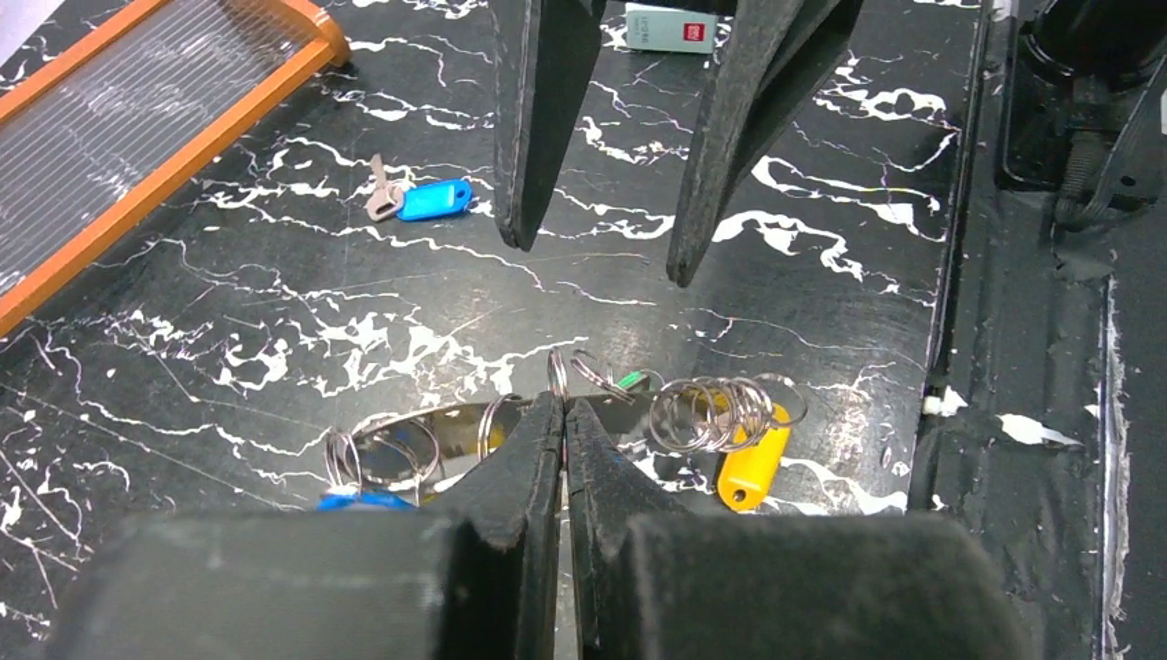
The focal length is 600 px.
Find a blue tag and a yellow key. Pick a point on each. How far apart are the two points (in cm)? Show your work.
Blue tag: at (435, 200), depth: about 34.8 cm
Yellow key: at (747, 473), depth: about 25.1 cm
Difference across the image: about 20.7 cm
Depth difference = 34.8 - 25.1 = 9.7 cm
Straight-line distance = sqrt(difference across the image^2 + depth difference^2) = sqrt(20.7^2 + 9.7^2) = 22.9 cm
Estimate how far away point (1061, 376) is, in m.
0.265
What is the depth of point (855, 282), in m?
0.296
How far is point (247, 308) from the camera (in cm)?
34.1
